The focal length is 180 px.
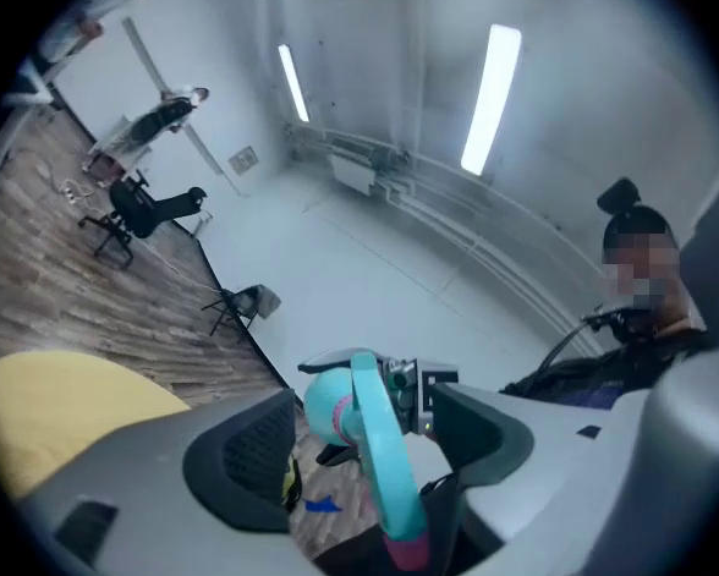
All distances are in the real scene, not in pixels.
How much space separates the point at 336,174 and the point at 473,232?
272.8 cm

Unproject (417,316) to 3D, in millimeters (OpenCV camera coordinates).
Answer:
(788, 382, 2420)

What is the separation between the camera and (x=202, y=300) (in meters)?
2.287

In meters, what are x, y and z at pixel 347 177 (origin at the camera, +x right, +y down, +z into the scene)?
(-0.228, -2.046, 3.163)

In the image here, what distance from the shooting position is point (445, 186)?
2496mm

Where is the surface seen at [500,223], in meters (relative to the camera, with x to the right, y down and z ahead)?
(2.099, -0.991, 2.273)

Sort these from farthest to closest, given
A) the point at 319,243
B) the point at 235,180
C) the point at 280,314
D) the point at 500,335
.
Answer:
the point at 235,180
the point at 319,243
the point at 280,314
the point at 500,335

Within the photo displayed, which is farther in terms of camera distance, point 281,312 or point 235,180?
point 235,180

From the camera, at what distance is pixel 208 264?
337.7 cm

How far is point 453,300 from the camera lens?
2420 mm

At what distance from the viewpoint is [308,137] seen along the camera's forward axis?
3.413 metres

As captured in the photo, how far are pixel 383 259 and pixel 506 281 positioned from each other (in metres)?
1.783

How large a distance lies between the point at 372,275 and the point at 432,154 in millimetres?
2074

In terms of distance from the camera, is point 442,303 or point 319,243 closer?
point 442,303

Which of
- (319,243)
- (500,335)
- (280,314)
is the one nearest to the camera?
(500,335)

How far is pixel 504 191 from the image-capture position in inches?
80.10

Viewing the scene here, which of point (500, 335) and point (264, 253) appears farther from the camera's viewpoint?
point (264, 253)

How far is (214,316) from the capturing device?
7.487 ft

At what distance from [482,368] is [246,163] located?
6.006 metres

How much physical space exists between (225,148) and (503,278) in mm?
5606

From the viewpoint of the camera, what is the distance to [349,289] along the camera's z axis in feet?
8.903

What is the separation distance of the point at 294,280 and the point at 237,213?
2.635 metres

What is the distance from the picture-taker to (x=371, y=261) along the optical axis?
284.0 cm
